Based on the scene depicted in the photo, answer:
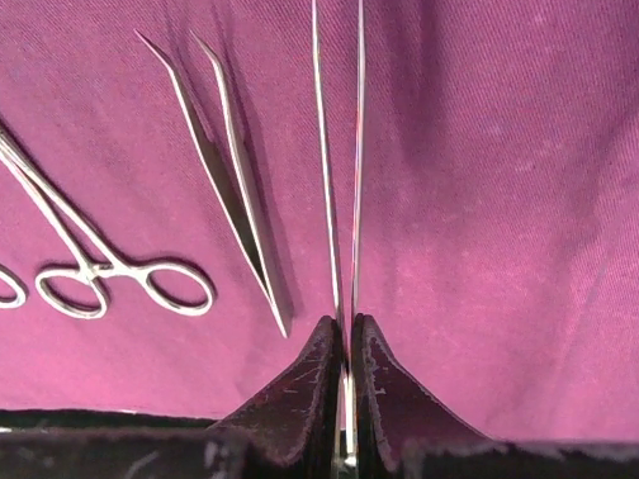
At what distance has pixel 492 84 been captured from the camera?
0.12 metres

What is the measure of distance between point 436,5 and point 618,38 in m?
0.04

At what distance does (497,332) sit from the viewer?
0.624 feet

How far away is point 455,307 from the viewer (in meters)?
0.18

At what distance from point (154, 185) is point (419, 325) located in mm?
100

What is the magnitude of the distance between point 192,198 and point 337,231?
43 mm

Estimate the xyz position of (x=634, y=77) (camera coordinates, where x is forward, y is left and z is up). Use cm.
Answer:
(11.2, -6.7, 3.5)

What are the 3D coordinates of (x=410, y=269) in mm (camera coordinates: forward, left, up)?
(171, -29, -9)

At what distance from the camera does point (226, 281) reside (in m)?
0.19

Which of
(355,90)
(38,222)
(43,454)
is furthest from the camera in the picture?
(38,222)

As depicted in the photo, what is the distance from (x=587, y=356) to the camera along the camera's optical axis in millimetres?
194

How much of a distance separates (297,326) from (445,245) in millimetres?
71

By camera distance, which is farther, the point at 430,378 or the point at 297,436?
the point at 430,378

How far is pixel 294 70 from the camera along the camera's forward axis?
0.12 metres

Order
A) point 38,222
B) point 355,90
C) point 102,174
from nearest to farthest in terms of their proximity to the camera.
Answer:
1. point 355,90
2. point 102,174
3. point 38,222

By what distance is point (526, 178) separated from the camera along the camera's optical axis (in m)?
0.14

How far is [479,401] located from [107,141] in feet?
0.58

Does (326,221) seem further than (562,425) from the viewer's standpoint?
No

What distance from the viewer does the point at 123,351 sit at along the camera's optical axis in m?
0.24

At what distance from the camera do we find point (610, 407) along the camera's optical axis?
0.22 meters

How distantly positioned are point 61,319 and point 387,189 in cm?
15.0

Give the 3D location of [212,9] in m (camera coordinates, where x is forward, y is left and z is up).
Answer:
(0.117, 0.022, 0.048)

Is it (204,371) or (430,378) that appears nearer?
(430,378)
